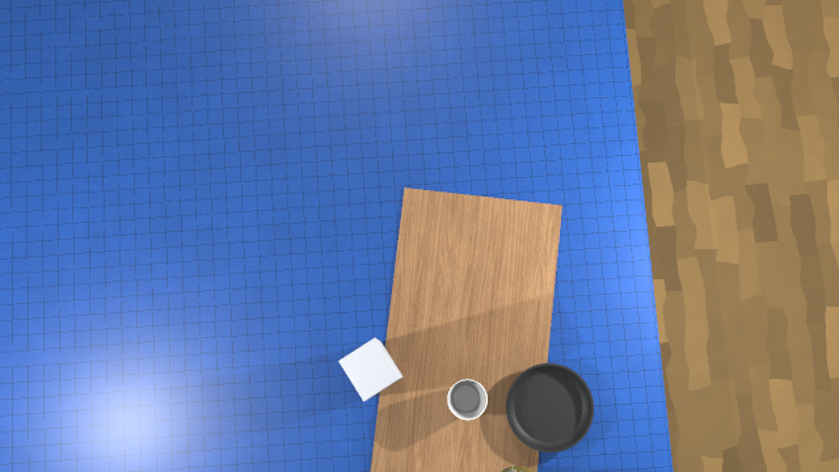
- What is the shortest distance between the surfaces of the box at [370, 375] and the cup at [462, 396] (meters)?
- 0.06 m
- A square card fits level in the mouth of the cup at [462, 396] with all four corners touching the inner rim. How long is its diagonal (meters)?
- 0.05 m
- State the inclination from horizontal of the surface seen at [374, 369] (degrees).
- 0°
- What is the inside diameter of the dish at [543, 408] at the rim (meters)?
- 0.11 m
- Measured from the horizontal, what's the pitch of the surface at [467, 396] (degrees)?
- 0°
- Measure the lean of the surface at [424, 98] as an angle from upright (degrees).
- 90°
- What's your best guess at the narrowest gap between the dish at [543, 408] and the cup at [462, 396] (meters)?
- 0.03 m
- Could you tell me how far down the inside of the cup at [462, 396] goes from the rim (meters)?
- 0.04 m
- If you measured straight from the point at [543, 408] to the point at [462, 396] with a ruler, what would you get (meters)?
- 0.11 m
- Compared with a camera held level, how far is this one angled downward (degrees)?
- 82°
